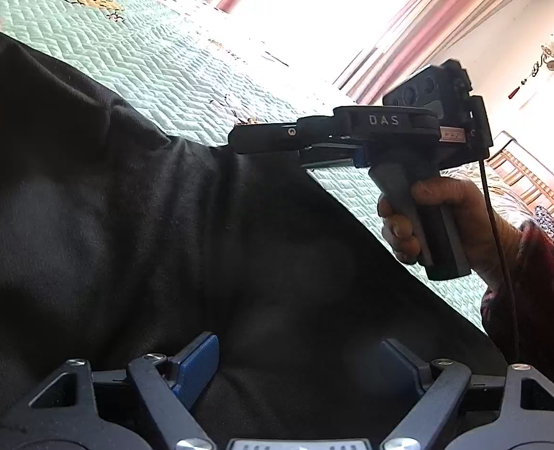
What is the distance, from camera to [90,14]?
36.4 centimetres

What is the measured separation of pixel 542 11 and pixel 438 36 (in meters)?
1.004

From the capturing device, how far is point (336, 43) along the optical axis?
89.79 inches

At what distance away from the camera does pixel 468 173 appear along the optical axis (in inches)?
55.16

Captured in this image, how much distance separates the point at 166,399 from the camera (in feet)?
0.251

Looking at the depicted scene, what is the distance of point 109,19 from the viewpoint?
0.389m

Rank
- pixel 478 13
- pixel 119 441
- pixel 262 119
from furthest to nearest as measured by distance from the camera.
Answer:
pixel 478 13 → pixel 262 119 → pixel 119 441

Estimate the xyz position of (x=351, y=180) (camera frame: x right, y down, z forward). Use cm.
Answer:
(10.0, -6.2, 47.6)

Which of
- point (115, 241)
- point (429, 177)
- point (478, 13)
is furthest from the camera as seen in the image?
point (478, 13)

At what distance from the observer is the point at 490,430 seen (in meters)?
0.055

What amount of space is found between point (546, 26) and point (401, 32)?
1180 mm

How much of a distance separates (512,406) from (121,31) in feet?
1.667

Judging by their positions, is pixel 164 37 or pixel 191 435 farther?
pixel 164 37

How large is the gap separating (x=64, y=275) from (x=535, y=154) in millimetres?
2273

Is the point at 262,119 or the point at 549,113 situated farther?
the point at 549,113

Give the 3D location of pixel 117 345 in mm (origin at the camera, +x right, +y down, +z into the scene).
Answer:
(-66, 48, 129)

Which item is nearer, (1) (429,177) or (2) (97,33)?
(1) (429,177)

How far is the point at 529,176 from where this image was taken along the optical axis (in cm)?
157.0

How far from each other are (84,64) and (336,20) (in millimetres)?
2395

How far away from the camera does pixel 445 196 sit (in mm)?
243

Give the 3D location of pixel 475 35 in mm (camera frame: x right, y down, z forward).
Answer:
(1481, -1513, 2149)

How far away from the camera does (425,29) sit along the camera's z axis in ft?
6.970

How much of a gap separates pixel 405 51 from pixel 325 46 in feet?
1.875
